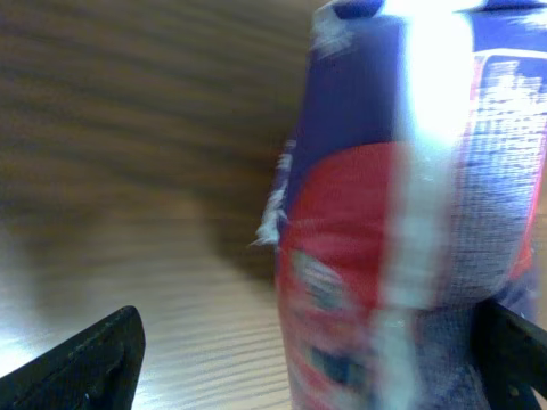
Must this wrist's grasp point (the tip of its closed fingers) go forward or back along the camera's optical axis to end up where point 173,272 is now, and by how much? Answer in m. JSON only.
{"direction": "forward", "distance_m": 0.059}

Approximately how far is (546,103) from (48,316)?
0.528 ft

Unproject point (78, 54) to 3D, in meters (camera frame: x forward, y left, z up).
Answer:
(0.145, 0.074, 0.057)

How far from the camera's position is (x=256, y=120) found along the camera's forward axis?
0.175 metres

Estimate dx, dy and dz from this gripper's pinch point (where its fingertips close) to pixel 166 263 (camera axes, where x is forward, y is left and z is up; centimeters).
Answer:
(5.9, 5.0, 1.1)

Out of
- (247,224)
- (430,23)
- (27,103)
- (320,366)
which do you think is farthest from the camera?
(247,224)

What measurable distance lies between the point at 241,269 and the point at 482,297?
0.105 meters

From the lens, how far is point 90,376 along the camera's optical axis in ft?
0.233

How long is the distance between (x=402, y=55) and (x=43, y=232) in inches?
5.15

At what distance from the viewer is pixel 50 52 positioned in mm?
141

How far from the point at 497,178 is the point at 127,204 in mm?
128

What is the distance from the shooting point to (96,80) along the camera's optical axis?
0.483 feet

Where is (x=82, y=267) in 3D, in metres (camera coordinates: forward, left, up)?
(0.140, 0.069, -0.023)

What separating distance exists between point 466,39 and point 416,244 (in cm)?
4.3

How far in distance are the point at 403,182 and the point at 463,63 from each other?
0.027 m

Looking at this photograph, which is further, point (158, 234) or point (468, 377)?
point (158, 234)

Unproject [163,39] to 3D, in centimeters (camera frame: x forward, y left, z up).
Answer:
(15.9, 4.6, 7.0)

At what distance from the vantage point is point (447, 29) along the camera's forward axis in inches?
2.82

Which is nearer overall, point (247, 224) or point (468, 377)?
point (468, 377)

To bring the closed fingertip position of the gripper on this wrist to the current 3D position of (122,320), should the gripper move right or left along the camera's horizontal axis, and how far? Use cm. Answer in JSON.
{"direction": "left", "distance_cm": 4.0}

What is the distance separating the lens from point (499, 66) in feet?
0.232

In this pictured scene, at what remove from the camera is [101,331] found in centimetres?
7.7

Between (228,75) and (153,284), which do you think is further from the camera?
(228,75)

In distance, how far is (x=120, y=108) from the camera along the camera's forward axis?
0.492 feet

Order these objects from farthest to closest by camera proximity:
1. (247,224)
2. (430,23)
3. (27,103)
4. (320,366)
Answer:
(247,224) → (27,103) → (320,366) → (430,23)

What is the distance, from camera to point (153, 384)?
14.8cm

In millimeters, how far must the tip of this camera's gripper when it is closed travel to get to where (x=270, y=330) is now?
80
